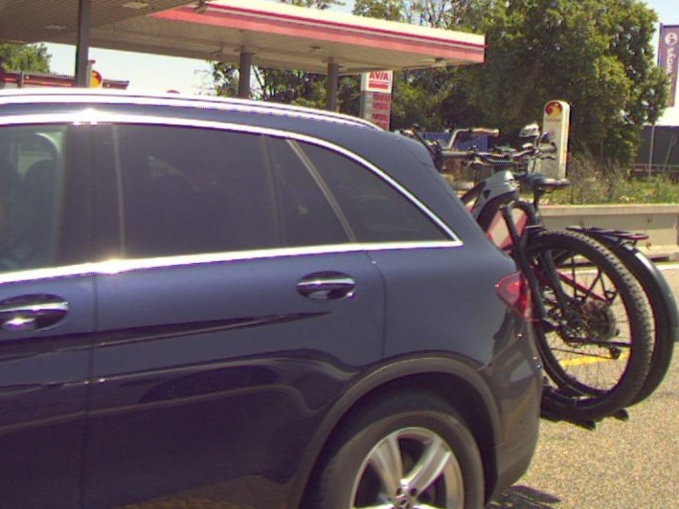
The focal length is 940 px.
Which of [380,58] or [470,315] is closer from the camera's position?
[470,315]

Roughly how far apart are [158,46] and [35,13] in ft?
23.9

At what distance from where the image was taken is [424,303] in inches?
133

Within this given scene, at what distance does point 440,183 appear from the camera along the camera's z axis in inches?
139

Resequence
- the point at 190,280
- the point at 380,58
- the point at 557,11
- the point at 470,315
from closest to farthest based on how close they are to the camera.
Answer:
the point at 190,280 → the point at 470,315 → the point at 380,58 → the point at 557,11

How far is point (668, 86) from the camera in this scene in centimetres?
5069

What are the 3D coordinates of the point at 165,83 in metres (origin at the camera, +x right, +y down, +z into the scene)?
(-6.77, -6.32, 35.73)

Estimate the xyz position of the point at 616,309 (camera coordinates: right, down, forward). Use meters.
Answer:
(1.14, 0.21, 4.29)

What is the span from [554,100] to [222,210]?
137ft

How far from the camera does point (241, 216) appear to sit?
2940 millimetres

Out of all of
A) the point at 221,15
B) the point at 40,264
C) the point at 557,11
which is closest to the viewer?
the point at 40,264

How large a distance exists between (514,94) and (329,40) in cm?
2416

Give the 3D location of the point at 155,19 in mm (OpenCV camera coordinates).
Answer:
(-4982, -6120, 24862)

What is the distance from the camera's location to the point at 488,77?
48.7 metres

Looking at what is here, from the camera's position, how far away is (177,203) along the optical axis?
10.2ft

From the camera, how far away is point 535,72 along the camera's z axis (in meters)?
48.1

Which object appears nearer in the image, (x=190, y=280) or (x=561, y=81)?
(x=190, y=280)

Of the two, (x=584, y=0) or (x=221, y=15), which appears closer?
(x=221, y=15)

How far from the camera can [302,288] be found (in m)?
2.89

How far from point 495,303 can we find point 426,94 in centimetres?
6454

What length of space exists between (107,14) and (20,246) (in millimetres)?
23007

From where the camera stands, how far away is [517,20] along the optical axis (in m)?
48.3

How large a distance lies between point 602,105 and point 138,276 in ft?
155
